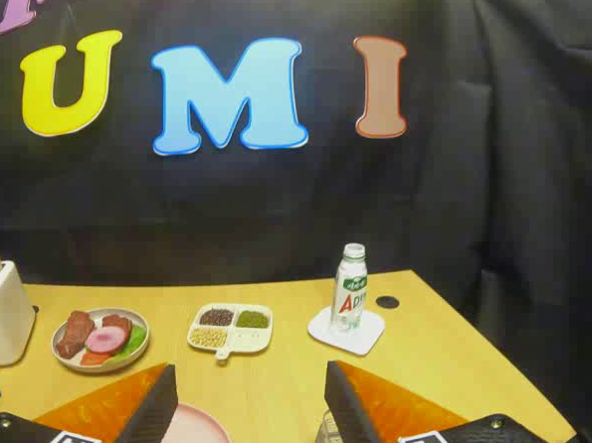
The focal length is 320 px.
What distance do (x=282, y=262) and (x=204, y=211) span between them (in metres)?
0.235

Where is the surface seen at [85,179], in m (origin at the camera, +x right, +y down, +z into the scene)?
(-0.463, -0.113, 0.594)

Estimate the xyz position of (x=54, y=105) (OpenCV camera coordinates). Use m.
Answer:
(-0.530, -0.310, 0.519)

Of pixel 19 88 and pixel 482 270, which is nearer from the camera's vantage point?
pixel 19 88

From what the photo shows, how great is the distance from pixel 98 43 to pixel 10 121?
0.305 metres

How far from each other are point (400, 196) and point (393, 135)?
17.9 cm

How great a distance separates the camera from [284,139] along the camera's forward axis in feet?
2.260

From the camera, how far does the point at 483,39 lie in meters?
0.663

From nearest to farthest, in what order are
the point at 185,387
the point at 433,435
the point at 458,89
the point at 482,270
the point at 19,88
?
the point at 433,435 < the point at 185,387 < the point at 19,88 < the point at 458,89 < the point at 482,270

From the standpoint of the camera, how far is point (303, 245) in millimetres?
774

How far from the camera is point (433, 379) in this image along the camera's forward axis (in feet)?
1.416

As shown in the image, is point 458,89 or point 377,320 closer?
point 377,320

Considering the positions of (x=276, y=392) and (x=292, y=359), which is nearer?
(x=276, y=392)

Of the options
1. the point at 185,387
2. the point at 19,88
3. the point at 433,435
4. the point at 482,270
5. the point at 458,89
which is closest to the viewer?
the point at 433,435

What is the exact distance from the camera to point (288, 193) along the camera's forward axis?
727 mm

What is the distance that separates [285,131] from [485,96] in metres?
0.599

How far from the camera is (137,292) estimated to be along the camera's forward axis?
0.642 m

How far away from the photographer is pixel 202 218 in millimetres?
692

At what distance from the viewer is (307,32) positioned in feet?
2.033

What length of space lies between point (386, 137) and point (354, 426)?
76.2cm

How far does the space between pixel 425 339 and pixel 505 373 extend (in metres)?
0.193

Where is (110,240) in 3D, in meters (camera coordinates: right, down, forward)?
(-0.423, 0.049, 0.648)

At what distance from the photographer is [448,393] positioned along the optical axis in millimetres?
394
